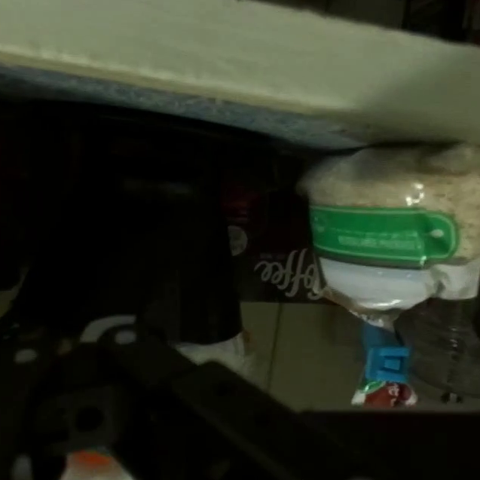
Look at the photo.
Looking at the green label and the dark coffee box, the one further back is the dark coffee box.
A grasp on the green label requires a jaw opening of about 0.020 m.
